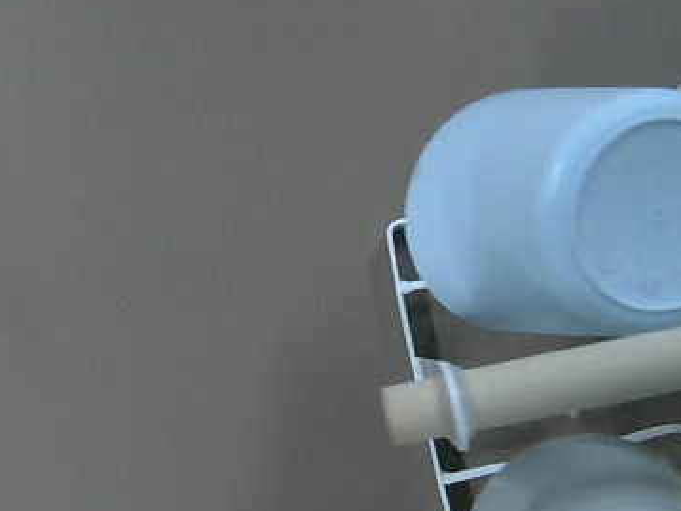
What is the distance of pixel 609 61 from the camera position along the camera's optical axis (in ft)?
1.227

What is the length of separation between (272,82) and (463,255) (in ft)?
0.536

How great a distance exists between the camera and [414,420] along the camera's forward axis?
220 millimetres

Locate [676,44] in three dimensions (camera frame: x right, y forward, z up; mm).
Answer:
(137, 373, 86)

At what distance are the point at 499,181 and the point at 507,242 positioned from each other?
16 mm

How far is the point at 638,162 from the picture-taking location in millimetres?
204

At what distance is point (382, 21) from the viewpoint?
38.2 cm

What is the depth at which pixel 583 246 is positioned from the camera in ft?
0.665

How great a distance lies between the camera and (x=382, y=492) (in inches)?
14.10

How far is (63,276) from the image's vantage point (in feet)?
1.238

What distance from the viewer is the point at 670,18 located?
374 millimetres

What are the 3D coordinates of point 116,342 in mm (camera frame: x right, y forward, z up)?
(-96, 372, -37)

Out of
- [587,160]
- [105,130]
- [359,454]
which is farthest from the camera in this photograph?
[105,130]

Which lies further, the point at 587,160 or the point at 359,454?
the point at 359,454

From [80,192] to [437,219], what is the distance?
0.186 metres

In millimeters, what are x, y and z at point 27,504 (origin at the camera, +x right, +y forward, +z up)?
(-134, 367, -106)

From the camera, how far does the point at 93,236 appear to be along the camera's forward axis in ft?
1.242

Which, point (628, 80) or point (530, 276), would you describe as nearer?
point (530, 276)

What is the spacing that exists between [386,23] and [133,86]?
112mm

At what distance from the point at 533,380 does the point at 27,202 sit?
0.844 ft

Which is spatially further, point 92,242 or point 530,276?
point 92,242

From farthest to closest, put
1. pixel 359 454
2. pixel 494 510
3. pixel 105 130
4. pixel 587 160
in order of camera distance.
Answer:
pixel 105 130
pixel 359 454
pixel 494 510
pixel 587 160

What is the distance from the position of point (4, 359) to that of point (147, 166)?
0.104 m
